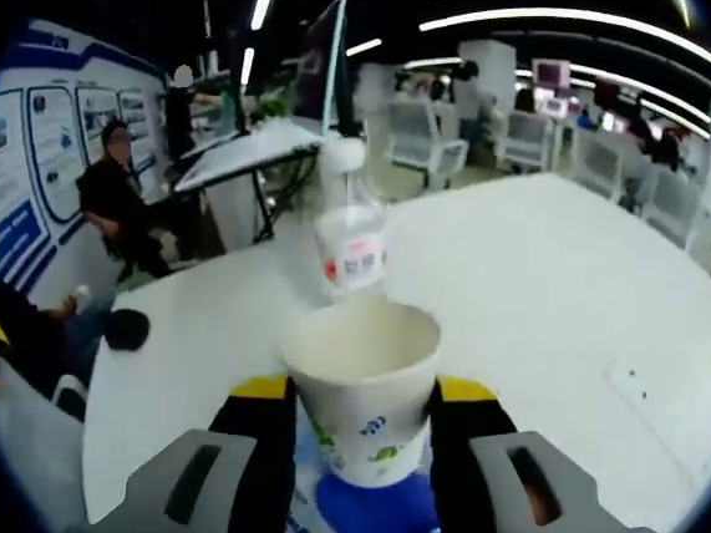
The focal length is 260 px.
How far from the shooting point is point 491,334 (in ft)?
0.788

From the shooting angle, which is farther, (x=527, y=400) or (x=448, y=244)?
(x=448, y=244)

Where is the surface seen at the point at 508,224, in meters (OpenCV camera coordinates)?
(0.272, -0.073, 0.409)

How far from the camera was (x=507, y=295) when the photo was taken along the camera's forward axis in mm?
280

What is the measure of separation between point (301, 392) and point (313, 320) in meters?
0.041

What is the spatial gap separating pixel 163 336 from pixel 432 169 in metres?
1.827

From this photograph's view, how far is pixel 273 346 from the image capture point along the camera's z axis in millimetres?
256

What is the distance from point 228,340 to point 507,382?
289 mm

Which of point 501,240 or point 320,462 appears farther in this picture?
point 501,240

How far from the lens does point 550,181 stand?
591 mm

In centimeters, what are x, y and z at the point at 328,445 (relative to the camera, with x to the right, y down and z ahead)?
(-1.2, 7.8, 9.5)

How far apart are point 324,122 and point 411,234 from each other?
217 millimetres

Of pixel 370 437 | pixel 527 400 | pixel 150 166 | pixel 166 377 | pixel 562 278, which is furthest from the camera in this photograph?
pixel 150 166

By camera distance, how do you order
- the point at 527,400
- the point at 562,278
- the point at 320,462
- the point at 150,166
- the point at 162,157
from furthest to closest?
the point at 162,157
the point at 150,166
the point at 562,278
the point at 527,400
the point at 320,462

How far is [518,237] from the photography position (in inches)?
14.80

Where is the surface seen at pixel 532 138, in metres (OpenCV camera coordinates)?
(1.608, -1.155, 1.799)

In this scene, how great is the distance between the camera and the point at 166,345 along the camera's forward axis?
0.844ft

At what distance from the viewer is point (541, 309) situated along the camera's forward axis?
25.3 cm

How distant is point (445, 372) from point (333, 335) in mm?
146

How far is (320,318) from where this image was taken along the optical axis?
127 millimetres

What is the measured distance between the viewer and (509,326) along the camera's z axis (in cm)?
24.3

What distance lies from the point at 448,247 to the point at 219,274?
34.7 centimetres

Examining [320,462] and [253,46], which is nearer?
[320,462]
